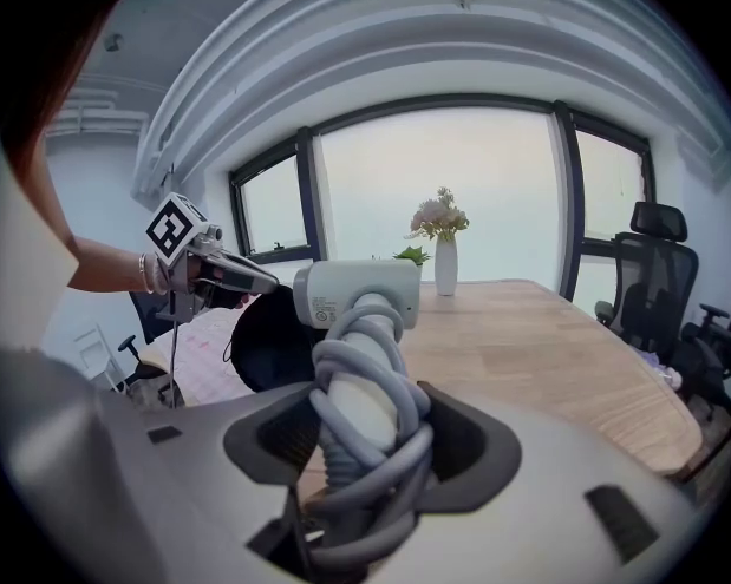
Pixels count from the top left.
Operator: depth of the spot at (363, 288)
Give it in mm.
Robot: 133
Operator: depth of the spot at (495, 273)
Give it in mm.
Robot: 967
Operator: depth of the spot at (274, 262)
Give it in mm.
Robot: 1509
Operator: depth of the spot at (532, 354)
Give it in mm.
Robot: 238
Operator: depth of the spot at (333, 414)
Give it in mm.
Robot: 66
